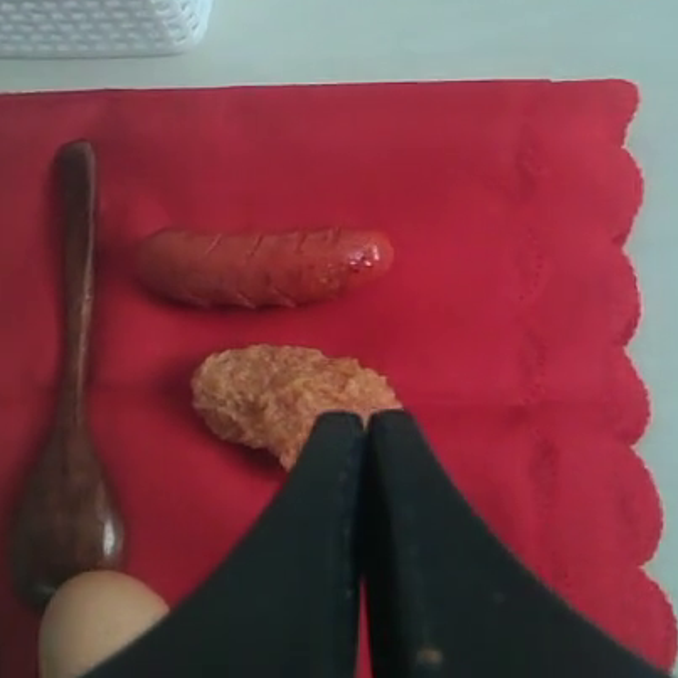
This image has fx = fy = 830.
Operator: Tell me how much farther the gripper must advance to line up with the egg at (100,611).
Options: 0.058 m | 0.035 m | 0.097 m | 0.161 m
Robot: 0.097 m
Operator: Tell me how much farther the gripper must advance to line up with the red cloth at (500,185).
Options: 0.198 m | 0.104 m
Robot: 0.198 m
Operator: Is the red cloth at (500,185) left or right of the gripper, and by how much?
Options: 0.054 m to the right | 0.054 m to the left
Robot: 0.054 m to the right
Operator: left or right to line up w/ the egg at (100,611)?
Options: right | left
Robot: left
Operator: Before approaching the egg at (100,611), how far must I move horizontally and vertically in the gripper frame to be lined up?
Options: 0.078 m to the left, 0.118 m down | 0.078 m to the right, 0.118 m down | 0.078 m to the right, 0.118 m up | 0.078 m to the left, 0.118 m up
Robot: 0.078 m to the left, 0.118 m down
